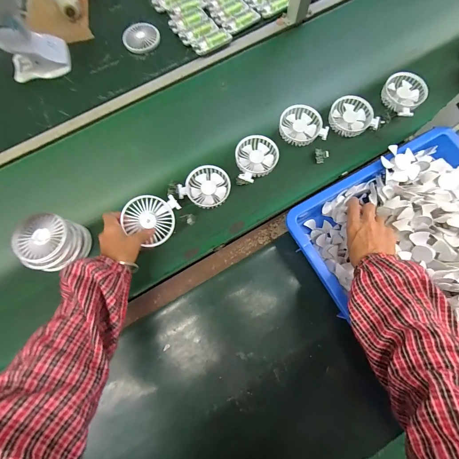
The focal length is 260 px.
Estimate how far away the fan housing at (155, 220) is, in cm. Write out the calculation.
Endpoints: (119, 221), (175, 221)
Physical size ~ 10.0 cm
Apparent size = 175 - 119 = 56 px
Distance from the camera = focal length * physical size / apparent size = 260 * 10.0 / 56 = 46.4 cm
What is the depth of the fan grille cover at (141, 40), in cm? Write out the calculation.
Endpoints: (121, 38), (160, 38)
Physical size ~ 9.3 cm
Apparent size = 160 - 121 = 39 px
Distance from the camera = focal length * physical size / apparent size = 260 * 9.3 / 39 = 62.0 cm
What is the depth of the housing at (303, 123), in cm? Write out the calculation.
Endpoints: (278, 127), (329, 127)
Physical size ~ 11.2 cm
Apparent size = 329 - 278 = 51 px
Distance from the camera = focal length * physical size / apparent size = 260 * 11.2 / 51 = 57.1 cm
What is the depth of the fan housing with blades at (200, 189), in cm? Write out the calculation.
Endpoints: (176, 187), (230, 187)
Physical size ~ 11.3 cm
Apparent size = 230 - 176 = 54 px
Distance from the camera = focal length * physical size / apparent size = 260 * 11.3 / 54 = 54.4 cm
